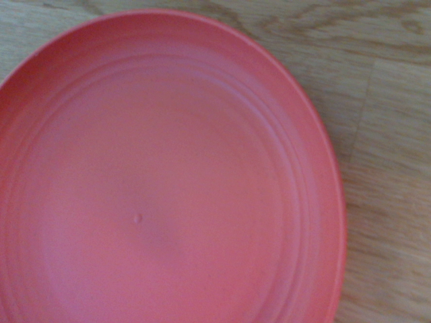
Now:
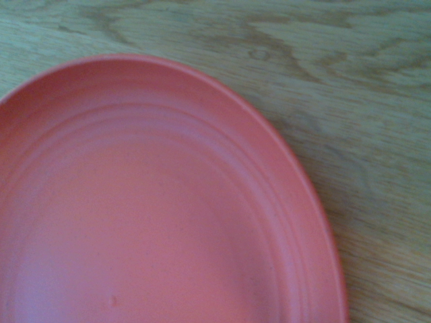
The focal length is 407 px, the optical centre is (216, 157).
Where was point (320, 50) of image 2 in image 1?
[258, 15]
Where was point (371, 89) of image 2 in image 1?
[296, 42]
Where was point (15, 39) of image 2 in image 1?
[3, 15]
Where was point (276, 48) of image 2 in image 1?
[225, 15]
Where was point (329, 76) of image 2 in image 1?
[266, 34]
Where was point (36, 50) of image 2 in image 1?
[23, 24]
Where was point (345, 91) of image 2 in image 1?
[278, 45]
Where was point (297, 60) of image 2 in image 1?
[242, 23]
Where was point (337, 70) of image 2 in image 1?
[271, 30]
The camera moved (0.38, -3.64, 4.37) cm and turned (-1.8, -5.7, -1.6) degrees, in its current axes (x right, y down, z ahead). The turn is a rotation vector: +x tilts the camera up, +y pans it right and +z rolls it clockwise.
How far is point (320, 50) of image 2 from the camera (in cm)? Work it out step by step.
Same point in image 1: (258, 15)
Lens distortion: small
Without the rotation = (258, 15) rotated by (1.8, 5.7, 1.6) degrees = (304, 0)
Parallax in y = 0 - 50 = -50 px
Pixels from centre = 0 - 157 = -157 px
Depth = (focal length * move down - pixels from centre * move ahead) / parallax = (407 * (-3.64) - (-157) * 4.37) / (-50) = (-1481.48 - (-686.09)) / (-50) = -795.39 / (-50) = 15.9 cm
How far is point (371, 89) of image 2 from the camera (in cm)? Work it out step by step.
Same point in image 1: (296, 42)
Lens distortion: small
Without the rotation = (296, 42) rotated by (1.8, 5.7, 1.6) degrees = (344, 28)
Parallax in y = 28 - 89 = -61 px
Pixels from centre = 28 - 157 = -129 px
Depth = (focal length * move down - pixels from centre * move ahead) / parallax = (407 * (-3.64) - (-129) * 4.37) / (-61) = (-1481.48 - (-563.73)) / (-61) = -917.75 / (-61) = 15.0 cm
